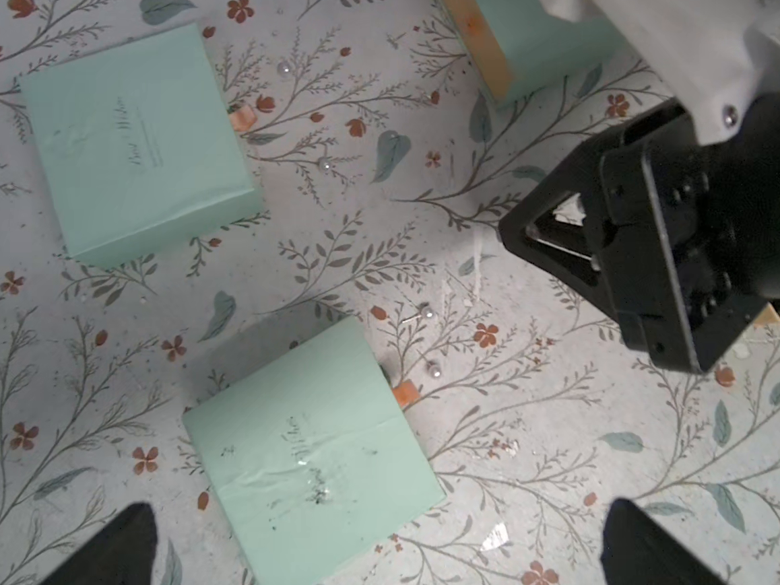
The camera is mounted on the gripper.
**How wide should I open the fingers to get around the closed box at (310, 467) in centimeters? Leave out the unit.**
9.0

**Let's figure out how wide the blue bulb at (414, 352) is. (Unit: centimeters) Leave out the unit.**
Not in the image

